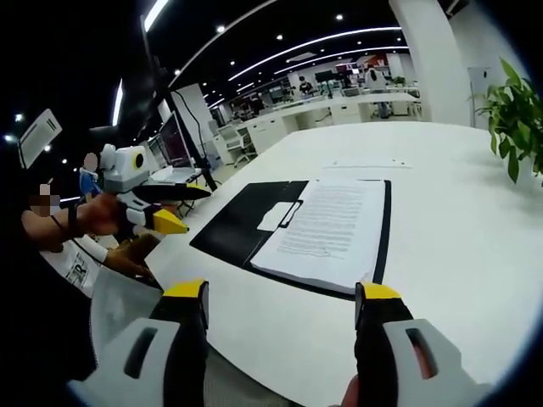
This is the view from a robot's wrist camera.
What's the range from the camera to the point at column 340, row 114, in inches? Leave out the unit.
80.6
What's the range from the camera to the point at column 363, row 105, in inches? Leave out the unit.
86.7
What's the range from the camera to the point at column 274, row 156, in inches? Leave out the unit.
33.4
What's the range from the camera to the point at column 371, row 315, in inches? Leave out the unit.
3.5
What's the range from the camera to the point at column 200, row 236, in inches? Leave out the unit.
19.2
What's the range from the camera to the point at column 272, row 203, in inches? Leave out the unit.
19.5
